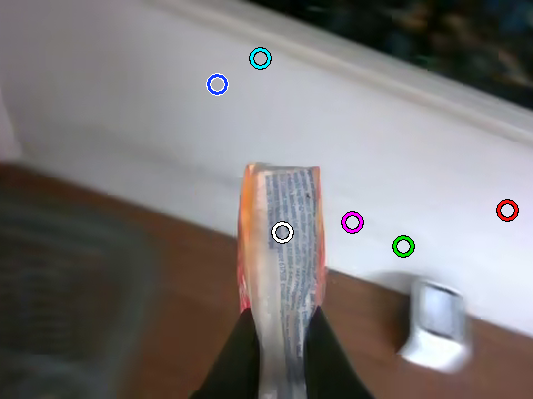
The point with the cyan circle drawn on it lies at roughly 47.8cm from the camera.
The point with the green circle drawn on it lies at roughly 61.6cm from the camera.
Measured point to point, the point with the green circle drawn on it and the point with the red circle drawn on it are 17.1cm apart.
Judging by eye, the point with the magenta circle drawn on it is 61.1cm from the camera.
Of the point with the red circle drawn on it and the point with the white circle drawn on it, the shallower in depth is the point with the white circle drawn on it.
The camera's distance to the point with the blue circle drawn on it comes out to 51.8cm.
